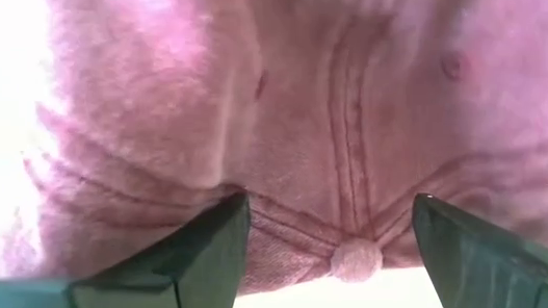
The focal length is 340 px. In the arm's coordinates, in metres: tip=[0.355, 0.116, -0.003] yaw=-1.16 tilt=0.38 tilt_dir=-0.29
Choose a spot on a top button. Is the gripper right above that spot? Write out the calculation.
Top button: at (356, 259)
Going straight down, the gripper lands at: (318, 207)
Offset right in the picture ≈ 0.014 m
Offset up in the picture ≈ -0.018 m
Picture right, in the arm's axes = (cos(yaw), sin(yaw)) = (cos(-1.16), sin(-1.16)) = (0.399, -0.917)
Picture up, in the arm's axes = (-sin(yaw), cos(yaw)) = (0.917, 0.399)
Move = offset right * picture right + offset up * picture up = 0.014 * (0.399, -0.917) + (-0.018) * (0.917, 0.399) = (-0.011, -0.020) m
Goal = tip + move = (0.355, 0.116) + (-0.011, -0.020) = (0.344, 0.096) m
Distance to move = sqrt((-0.011)^2 + (-0.020)^2) = 0.023 m
Lined up (within 0.02 m)? 0.023 >= 0.02, so no
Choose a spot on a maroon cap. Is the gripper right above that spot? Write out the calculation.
Maroon cap: at (323, 91)
Going straight down, the gripper lands at: (318, 207)
Offset right in the picture ≈ 0.003 m
Offset up in the picture ≈ 0.039 m
Picture right, in the arm's axes = (cos(yaw), sin(yaw)) = (cos(-1.16), sin(-1.16)) = (0.399, -0.917)
Picture up, in the arm's axes = (-sin(yaw), cos(yaw)) = (0.917, 0.399)
Move = offset right * picture right + offset up * picture up = 0.003 * (0.399, -0.917) + 0.039 * (0.917, 0.399) = (0.037, 0.013) m
Goal = tip + move = (0.355, 0.116) + (0.037, 0.013) = (0.392, 0.129) m
Distance to move = sqrt(0.037^2 + 0.013^2) = 0.039 m
Lined up (within 0.02 m)? 0.039 >= 0.02, so no
